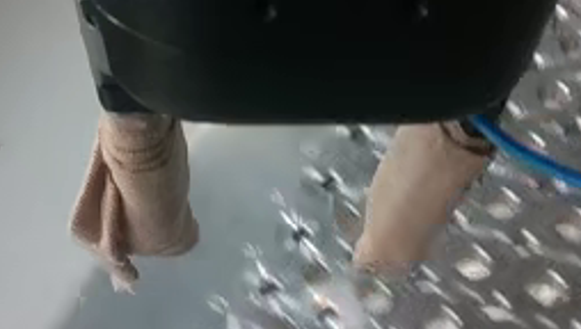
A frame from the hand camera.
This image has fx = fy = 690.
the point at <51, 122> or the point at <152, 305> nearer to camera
The point at <152, 305>
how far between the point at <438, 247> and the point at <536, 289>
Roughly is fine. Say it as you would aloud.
Three centimetres
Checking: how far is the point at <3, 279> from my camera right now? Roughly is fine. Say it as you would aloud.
One hundred thirteen centimetres
